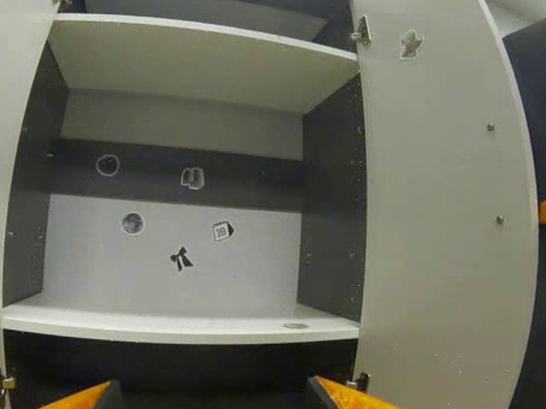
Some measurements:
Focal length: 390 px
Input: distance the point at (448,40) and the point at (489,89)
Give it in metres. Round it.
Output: 0.10 m
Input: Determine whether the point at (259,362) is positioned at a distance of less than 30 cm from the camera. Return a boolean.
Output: False
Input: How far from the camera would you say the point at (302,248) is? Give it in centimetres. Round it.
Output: 75 cm
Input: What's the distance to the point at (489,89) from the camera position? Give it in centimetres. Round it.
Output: 31 cm
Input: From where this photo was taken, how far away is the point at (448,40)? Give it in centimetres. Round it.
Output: 36 cm
